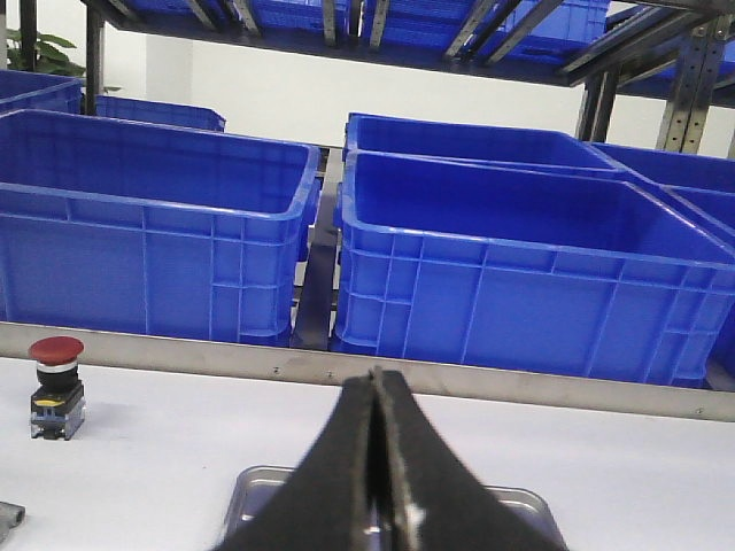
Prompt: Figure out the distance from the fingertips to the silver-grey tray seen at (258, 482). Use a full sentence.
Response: The gap from the gripper tips to the silver-grey tray seen at (258, 482) is around 0.354 meters.

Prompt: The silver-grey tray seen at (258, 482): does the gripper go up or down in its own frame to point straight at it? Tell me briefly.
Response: Move the gripper down.

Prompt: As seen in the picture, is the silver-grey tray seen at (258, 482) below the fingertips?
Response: Yes.

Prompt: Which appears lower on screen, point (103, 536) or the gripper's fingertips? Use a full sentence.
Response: In the photo, point (103, 536) appears lower than the gripper's fingertips.

